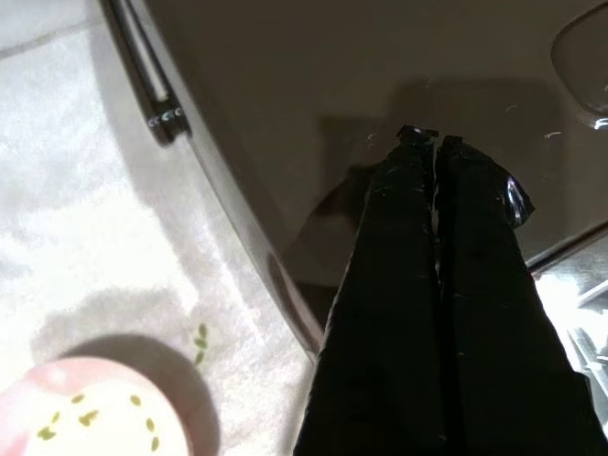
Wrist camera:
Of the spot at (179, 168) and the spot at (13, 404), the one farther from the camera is the spot at (179, 168).
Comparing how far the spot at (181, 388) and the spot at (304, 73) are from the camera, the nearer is the spot at (304, 73).
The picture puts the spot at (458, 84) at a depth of 19.8 cm.
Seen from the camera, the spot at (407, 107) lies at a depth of 19.7 cm.
